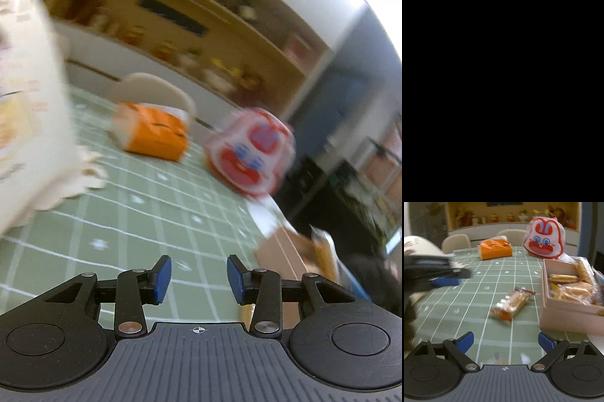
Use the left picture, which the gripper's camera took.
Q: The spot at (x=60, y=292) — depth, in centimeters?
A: 7
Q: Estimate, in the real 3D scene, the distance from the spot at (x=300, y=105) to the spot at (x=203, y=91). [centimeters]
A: 215
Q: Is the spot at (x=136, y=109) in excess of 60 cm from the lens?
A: No.
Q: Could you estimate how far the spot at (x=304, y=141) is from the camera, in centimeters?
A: 255
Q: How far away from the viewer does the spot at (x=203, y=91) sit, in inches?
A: 47
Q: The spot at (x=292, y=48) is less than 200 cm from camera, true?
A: Yes.
